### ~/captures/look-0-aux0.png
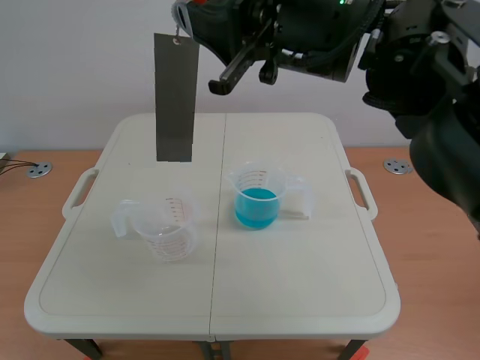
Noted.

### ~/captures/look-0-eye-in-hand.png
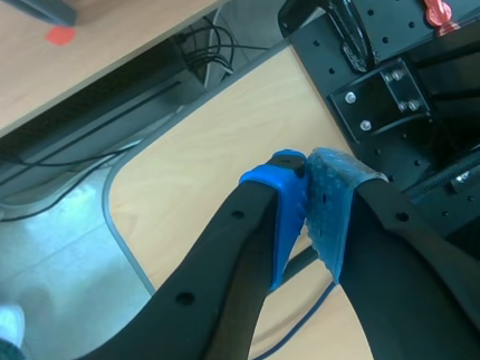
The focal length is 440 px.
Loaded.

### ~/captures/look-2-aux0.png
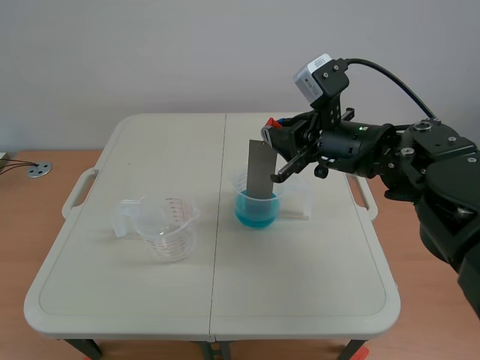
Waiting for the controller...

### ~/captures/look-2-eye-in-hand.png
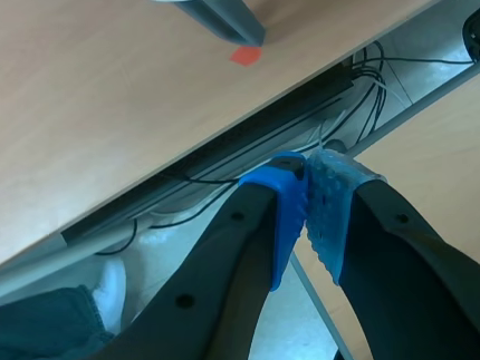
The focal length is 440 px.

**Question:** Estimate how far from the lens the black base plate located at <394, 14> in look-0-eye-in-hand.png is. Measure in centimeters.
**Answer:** ~39.9cm

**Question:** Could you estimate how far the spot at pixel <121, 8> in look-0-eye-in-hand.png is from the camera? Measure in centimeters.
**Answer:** ~42.3cm

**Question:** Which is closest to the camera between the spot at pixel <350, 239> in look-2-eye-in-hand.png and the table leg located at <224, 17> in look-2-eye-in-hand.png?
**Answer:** the spot at pixel <350, 239> in look-2-eye-in-hand.png

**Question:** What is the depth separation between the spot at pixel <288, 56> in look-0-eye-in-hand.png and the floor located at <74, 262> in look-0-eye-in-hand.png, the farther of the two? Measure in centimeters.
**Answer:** ~76.6cm

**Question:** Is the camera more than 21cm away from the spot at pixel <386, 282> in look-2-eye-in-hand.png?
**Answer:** nope

